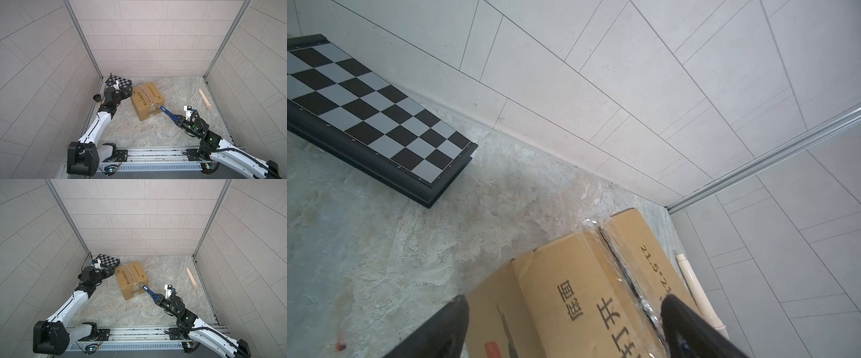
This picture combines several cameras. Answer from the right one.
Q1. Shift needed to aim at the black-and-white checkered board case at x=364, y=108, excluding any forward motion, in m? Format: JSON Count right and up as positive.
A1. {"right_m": -0.274, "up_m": 0.060}

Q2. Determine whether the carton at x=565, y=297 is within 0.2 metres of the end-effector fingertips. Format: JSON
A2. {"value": true}

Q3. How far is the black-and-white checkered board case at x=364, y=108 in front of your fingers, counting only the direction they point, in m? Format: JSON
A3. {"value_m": 0.238}

